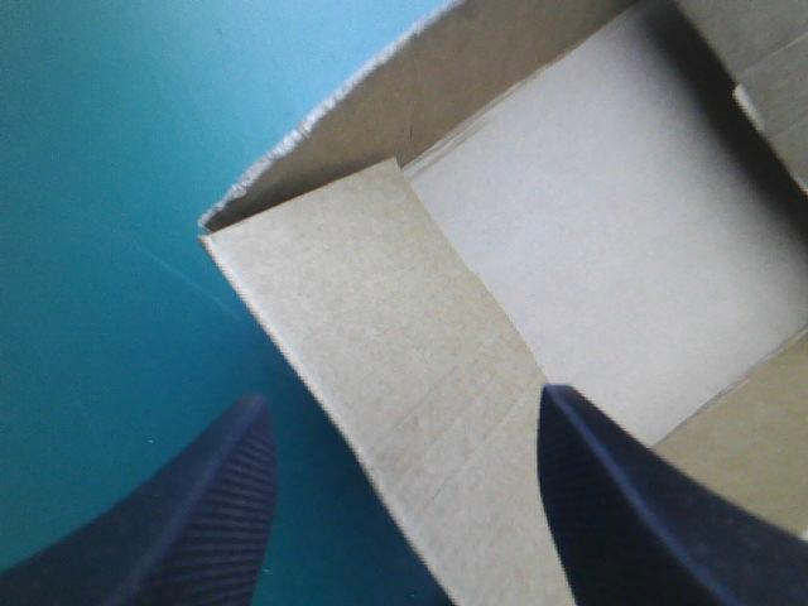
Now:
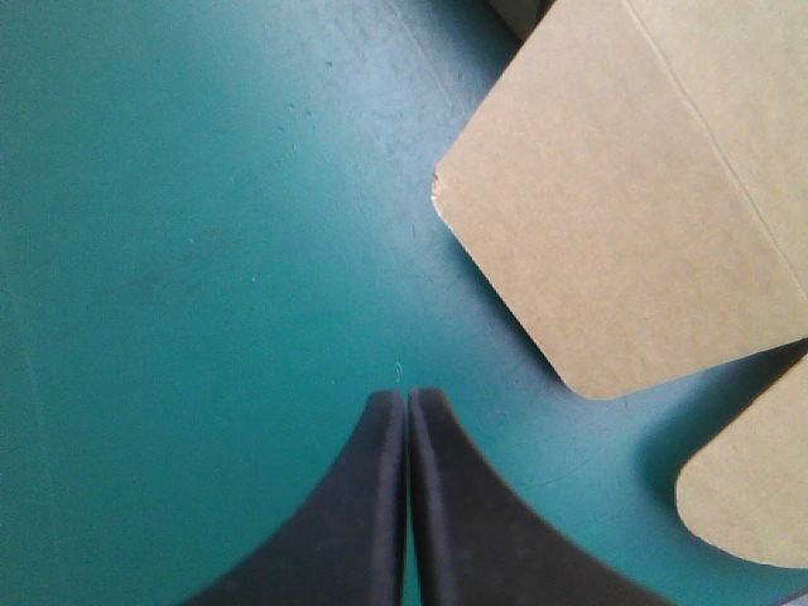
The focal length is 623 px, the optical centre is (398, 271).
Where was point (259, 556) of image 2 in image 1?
on the gripper
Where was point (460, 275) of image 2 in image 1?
out of view
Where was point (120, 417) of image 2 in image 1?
out of view
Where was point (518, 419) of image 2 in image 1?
out of view
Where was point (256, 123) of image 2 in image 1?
out of view
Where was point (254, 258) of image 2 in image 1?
out of view
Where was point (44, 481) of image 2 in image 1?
out of view
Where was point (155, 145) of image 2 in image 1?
out of view
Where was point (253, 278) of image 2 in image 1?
out of view
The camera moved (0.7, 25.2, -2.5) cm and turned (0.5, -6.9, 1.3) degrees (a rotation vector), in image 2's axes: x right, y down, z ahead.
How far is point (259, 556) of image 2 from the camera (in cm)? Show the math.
Match in image 1: it moves with the camera, so can't triangulate
Depth by eye ≈ 6.8 cm
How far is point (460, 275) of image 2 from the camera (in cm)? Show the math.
Match in image 1: out of view, so can't triangulate
Depth by eye ≈ 29.8 cm
